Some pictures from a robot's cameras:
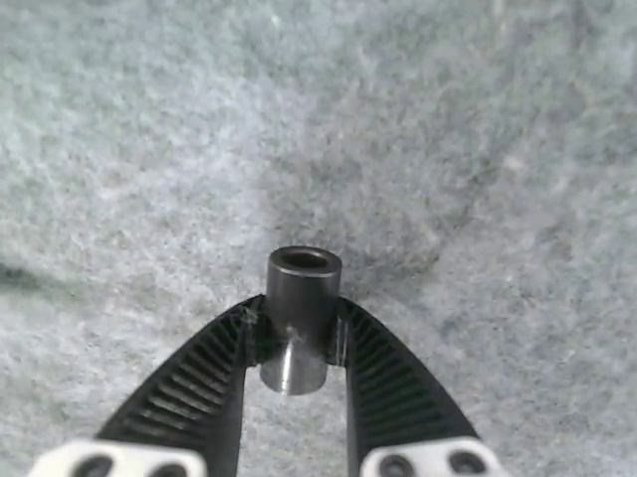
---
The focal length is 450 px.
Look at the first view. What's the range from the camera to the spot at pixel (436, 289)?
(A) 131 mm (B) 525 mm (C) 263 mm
A
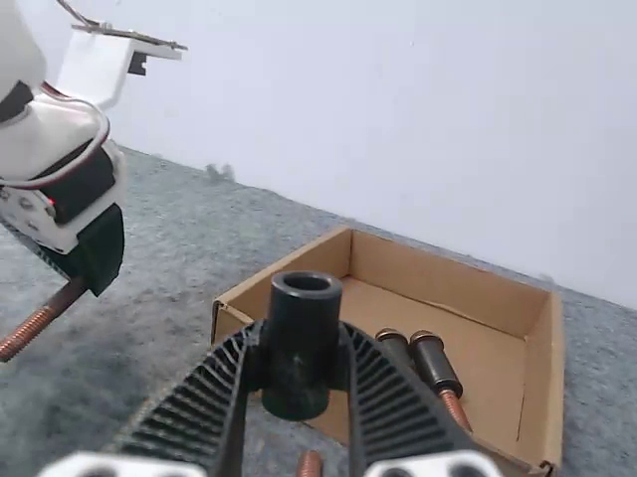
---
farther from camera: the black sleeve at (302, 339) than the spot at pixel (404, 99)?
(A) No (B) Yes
A
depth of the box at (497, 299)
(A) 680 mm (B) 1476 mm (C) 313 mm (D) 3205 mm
C
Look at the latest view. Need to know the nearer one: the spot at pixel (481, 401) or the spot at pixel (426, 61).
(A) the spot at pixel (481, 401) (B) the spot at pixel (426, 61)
A
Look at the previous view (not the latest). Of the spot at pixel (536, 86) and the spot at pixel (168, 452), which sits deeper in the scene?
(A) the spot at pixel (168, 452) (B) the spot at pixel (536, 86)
B
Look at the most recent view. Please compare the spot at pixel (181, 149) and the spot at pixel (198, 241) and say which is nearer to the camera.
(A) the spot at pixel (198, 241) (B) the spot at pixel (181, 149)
A
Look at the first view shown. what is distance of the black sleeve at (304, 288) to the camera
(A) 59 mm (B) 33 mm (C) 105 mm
C
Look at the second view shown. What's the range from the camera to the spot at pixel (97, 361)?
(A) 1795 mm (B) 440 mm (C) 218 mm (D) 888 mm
C
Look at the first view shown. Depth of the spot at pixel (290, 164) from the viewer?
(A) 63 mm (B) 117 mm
B
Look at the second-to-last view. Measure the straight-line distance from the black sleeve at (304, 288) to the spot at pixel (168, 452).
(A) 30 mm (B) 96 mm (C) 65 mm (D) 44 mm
D
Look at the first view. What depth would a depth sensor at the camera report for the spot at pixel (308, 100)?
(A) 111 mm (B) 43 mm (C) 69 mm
A
